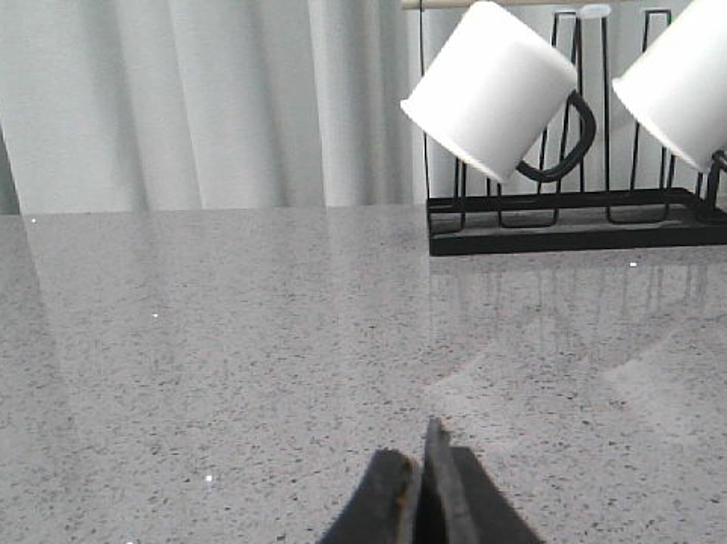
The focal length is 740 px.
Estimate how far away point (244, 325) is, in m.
0.44
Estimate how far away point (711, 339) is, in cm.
39.8
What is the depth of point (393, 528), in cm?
8.6
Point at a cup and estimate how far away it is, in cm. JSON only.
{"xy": [496, 83], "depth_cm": 47.1}
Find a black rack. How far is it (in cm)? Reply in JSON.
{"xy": [661, 215], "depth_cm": 62.1}
